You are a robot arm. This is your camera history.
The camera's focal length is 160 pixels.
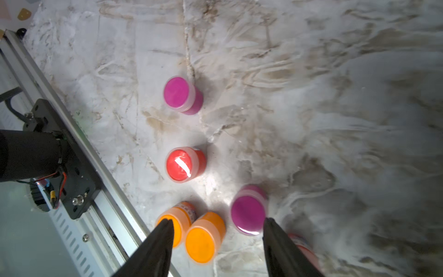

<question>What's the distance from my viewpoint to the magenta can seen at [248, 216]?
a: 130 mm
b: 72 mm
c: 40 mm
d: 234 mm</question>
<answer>a</answer>
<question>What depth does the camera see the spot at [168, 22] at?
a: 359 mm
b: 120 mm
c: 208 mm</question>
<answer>c</answer>
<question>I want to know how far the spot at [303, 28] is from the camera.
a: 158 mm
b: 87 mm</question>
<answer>a</answer>
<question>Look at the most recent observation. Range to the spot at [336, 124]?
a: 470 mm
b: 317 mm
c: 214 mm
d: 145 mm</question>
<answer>d</answer>
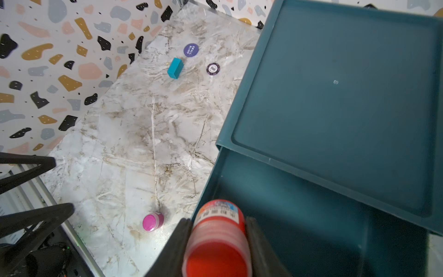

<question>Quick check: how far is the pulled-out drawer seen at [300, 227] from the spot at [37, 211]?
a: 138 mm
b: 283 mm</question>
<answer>b</answer>
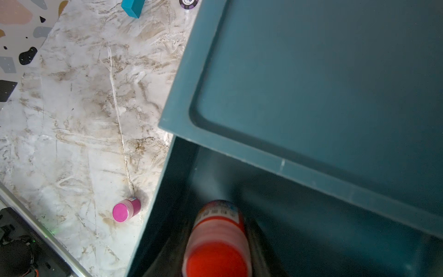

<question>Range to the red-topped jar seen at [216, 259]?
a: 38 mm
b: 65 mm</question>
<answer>b</answer>
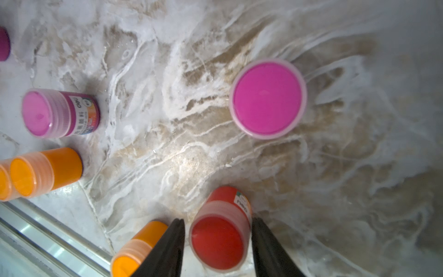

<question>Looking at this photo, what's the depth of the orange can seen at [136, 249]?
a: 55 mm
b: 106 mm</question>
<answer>b</answer>
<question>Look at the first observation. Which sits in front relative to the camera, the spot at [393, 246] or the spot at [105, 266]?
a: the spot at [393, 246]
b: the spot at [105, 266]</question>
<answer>a</answer>
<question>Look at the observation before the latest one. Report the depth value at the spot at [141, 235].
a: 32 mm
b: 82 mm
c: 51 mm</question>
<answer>b</answer>
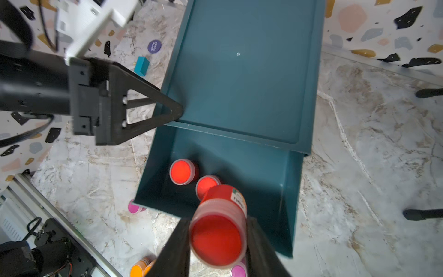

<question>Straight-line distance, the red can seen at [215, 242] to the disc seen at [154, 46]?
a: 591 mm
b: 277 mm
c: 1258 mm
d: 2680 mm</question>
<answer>a</answer>
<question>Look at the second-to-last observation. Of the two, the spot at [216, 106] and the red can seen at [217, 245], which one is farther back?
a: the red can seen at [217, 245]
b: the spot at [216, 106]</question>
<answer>b</answer>
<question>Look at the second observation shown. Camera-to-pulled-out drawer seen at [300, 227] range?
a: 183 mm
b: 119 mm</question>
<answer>a</answer>
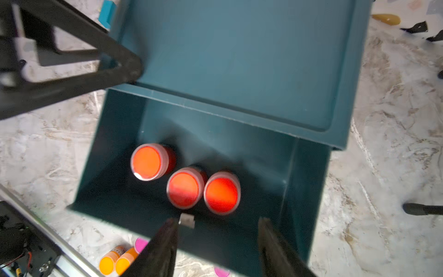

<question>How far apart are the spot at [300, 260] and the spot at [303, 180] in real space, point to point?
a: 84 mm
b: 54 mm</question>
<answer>a</answer>
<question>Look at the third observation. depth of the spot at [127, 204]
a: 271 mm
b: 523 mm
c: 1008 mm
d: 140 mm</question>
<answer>a</answer>
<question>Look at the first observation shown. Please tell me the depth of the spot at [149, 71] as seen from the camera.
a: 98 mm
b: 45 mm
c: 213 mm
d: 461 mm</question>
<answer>c</answer>
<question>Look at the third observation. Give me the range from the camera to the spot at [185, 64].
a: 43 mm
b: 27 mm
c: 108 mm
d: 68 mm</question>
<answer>d</answer>
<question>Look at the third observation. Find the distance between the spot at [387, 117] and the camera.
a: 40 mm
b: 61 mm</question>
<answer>b</answer>
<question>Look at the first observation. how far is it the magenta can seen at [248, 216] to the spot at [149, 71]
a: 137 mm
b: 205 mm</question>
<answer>b</answer>
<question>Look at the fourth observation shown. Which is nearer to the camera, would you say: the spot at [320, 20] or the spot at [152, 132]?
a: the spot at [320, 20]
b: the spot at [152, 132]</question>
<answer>a</answer>
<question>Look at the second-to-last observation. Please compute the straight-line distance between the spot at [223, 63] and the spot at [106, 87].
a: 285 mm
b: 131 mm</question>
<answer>b</answer>
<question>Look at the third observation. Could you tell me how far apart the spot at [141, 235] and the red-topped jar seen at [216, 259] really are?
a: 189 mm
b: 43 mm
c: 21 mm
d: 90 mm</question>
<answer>b</answer>
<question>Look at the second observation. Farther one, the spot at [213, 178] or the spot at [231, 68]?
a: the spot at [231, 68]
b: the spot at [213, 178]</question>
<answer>a</answer>
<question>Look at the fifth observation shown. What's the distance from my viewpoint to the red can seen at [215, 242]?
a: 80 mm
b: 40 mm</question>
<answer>a</answer>
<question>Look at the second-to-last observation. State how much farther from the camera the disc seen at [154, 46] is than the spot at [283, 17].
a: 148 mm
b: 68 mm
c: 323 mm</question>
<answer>c</answer>
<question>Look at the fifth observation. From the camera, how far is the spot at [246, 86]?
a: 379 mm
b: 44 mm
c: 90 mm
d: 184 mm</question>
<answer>d</answer>
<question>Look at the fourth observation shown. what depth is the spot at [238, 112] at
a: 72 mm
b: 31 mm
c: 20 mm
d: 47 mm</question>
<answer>a</answer>
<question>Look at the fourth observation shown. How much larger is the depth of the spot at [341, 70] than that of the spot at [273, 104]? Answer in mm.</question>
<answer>20 mm.</answer>
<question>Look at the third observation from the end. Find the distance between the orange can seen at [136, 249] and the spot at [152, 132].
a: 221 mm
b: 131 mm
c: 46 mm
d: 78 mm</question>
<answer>d</answer>
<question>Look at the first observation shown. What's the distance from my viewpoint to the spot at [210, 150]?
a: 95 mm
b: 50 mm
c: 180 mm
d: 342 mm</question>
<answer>c</answer>
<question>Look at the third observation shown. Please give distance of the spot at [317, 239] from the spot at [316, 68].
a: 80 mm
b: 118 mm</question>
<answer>b</answer>
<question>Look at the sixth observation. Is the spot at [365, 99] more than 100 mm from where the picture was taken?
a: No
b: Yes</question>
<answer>b</answer>
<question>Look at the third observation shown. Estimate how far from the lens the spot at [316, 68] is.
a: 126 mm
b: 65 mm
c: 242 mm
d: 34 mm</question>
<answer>b</answer>
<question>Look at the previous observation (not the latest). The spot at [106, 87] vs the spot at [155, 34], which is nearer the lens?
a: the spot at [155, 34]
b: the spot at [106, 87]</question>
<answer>b</answer>
